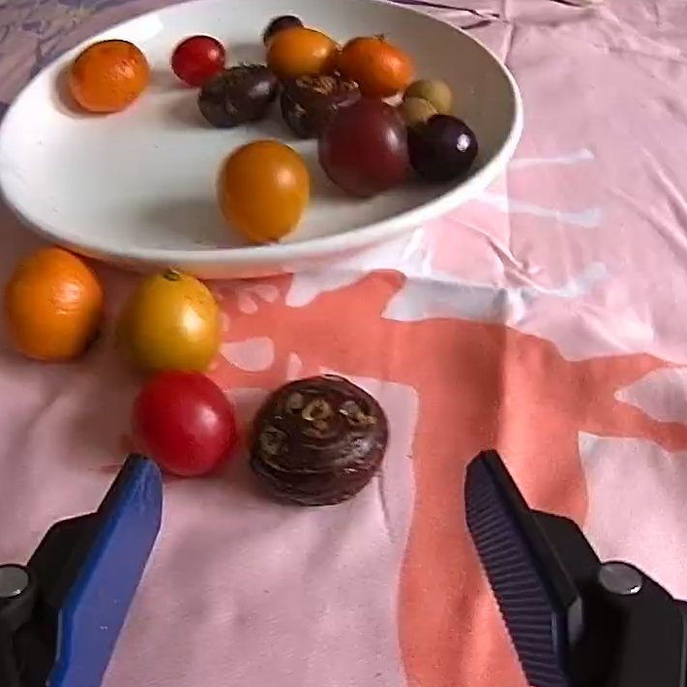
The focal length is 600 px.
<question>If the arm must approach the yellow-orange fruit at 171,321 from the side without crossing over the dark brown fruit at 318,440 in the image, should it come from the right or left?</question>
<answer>left</answer>
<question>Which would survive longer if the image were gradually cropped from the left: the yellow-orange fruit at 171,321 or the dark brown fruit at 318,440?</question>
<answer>the dark brown fruit</answer>
